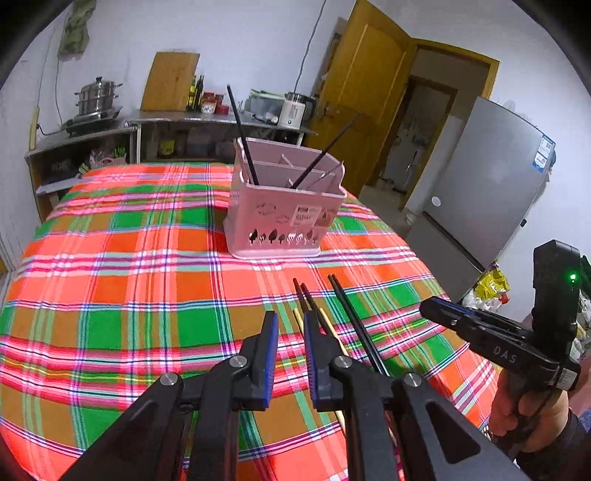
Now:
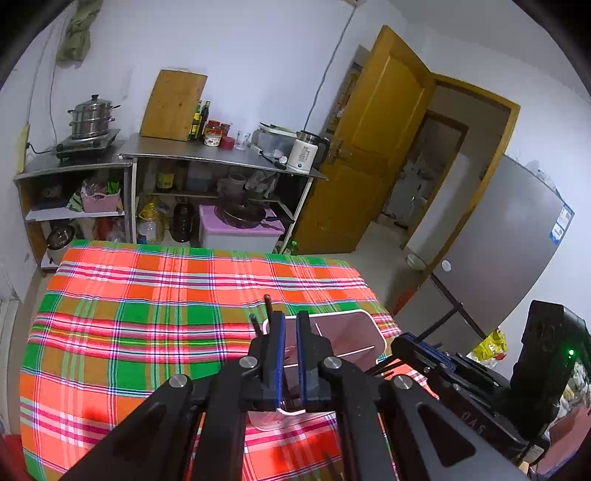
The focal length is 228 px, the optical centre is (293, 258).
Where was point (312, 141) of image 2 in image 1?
[299, 100]
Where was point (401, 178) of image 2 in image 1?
[396, 144]
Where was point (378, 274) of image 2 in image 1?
hidden
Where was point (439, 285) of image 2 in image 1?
[433, 221]
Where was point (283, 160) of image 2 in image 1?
[275, 119]
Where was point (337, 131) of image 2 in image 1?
[322, 93]
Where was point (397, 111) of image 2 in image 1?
[380, 73]
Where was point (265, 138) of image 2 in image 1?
[256, 103]
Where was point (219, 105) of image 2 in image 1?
[213, 78]
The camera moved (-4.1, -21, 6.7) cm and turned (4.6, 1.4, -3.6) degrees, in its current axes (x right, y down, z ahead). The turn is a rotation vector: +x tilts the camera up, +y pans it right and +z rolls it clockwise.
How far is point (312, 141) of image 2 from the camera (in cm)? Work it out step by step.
Match in image 1: (299, 100)
Lens distortion: too large to triangulate
Estimated depth ≈ 117.8 cm
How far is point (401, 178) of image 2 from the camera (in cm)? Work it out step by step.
Match in image 1: (396, 144)
Lens distortion: too large to triangulate
Estimated depth ≈ 325.4 cm
